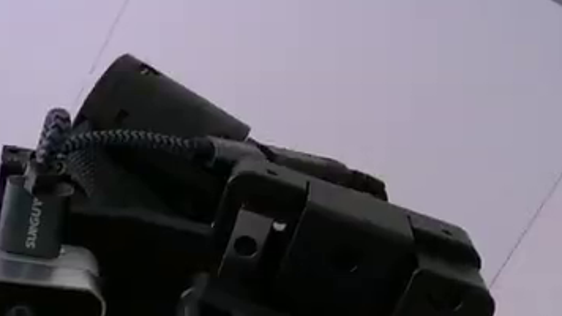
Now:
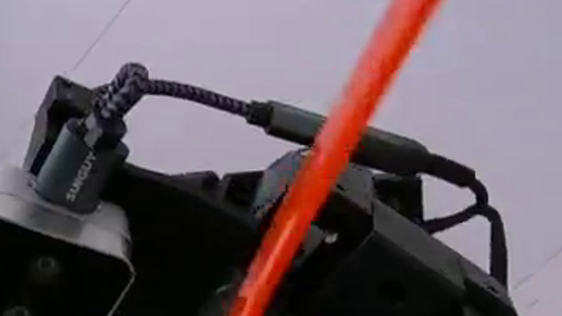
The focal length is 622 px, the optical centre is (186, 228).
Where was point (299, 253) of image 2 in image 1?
moved
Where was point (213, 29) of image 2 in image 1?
hidden
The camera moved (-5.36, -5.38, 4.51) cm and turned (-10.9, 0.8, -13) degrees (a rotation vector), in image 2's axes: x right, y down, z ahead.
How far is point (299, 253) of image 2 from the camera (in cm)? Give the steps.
Match in image 1: it moved, so can't triangulate
Depth ~ 15.2 cm
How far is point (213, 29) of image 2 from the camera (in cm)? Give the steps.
Match in image 1: hidden, so can't triangulate
Depth ~ 74.2 cm
